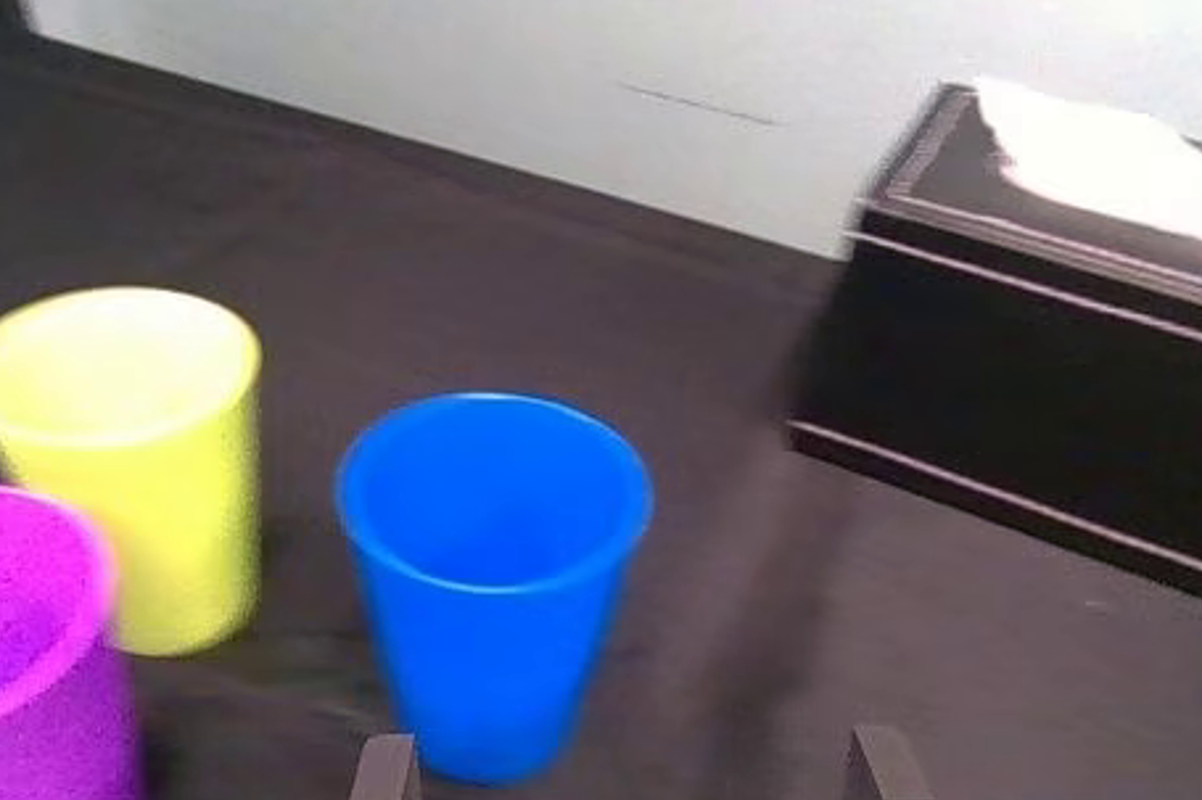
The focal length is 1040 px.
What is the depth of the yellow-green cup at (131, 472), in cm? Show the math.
Actual span ≈ 5.8 cm
Opposite edges: (3, 472), (260, 472)
Apparent span = 260 - 3 = 257 px
Depth = focal length · actual span / apparent span = 1040 · 5.8 / 257 = 23.5 cm
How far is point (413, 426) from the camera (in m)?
0.239
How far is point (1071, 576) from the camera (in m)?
0.339
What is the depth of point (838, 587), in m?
0.326
